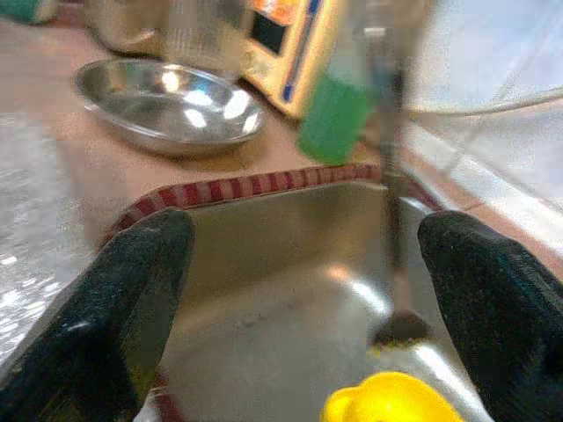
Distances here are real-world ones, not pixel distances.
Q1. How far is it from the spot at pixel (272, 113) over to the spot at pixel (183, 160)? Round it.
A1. Around 16 centimetres.

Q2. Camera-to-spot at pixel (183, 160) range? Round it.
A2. The camera is 29 centimetres from the spot at pixel (183, 160).

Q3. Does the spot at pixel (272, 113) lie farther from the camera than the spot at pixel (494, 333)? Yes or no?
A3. Yes.

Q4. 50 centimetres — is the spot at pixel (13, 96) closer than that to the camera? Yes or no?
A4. Yes.

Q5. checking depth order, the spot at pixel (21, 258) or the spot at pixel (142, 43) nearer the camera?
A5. The spot at pixel (21, 258) is closest.

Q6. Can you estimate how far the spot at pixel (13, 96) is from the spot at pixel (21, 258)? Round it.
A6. Straight line: 21 centimetres.

